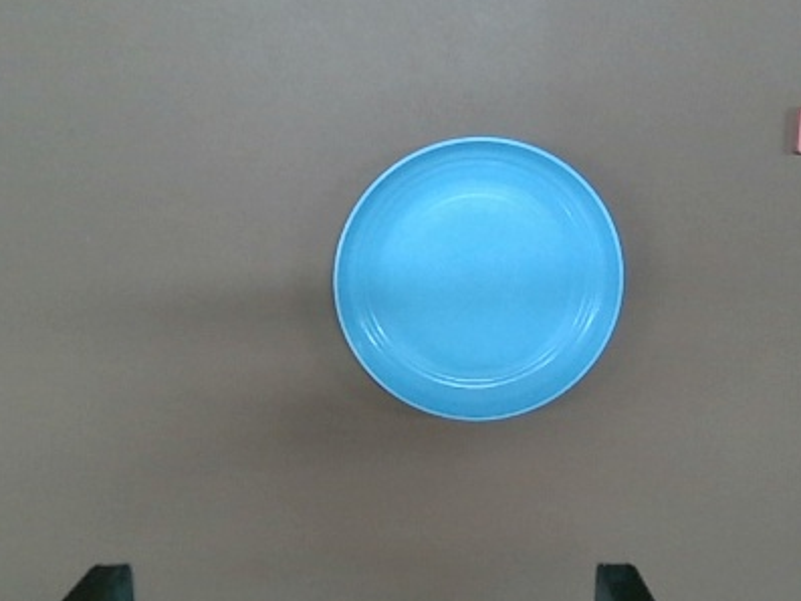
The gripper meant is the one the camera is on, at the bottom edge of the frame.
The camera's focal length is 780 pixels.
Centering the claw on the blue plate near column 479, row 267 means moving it 5.4 centimetres right and 4.1 centimetres up.
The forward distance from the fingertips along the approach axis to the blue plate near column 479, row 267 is 38.9 centimetres.
